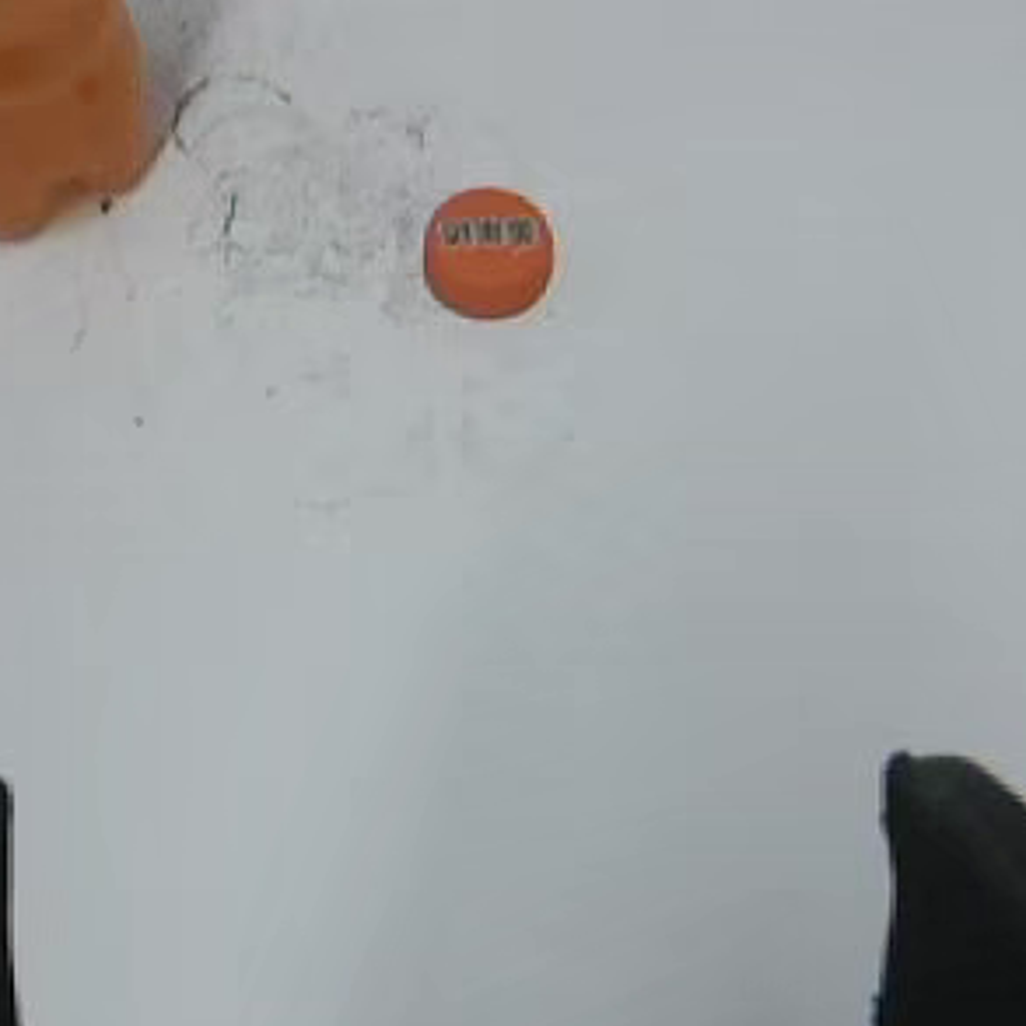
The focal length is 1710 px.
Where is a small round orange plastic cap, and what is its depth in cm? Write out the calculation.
Pixel: (488, 243)
Endpoints: (425, 253), (555, 253)
Apparent size = 555 - 425 = 130 px
Real size ~ 2.8 cm
Distance = focal length * real size / apparent size = 1710 * 2.8 / 130 = 36.8 cm
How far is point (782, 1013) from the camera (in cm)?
30.6
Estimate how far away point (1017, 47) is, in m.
0.415
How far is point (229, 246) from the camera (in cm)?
38.4
